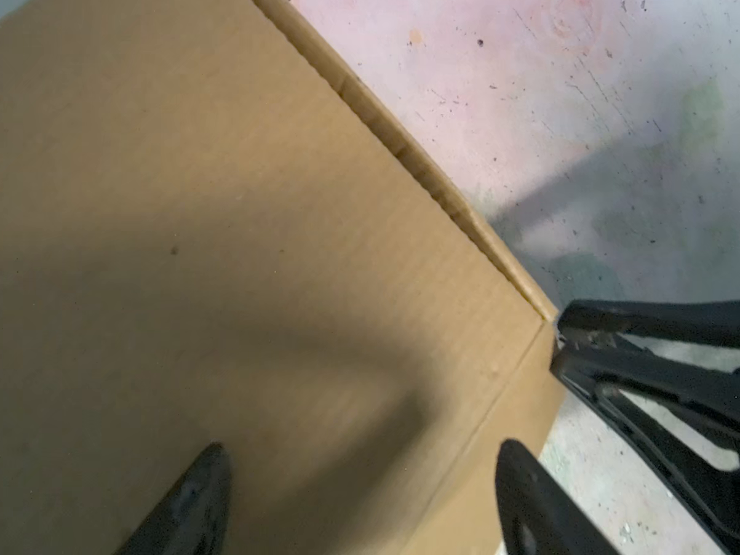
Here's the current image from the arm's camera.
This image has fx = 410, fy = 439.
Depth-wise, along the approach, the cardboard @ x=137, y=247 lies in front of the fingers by 2.4 centimetres.
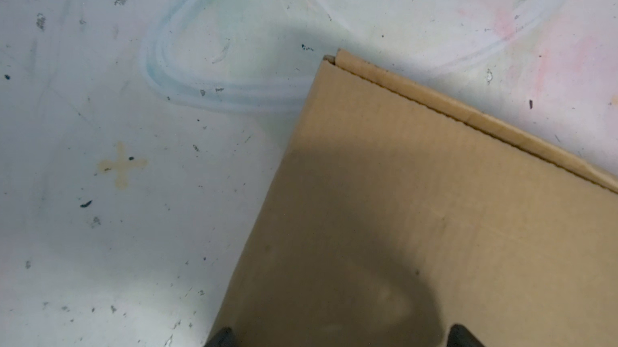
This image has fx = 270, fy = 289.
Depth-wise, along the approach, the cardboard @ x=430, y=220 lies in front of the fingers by 2.5 centimetres.
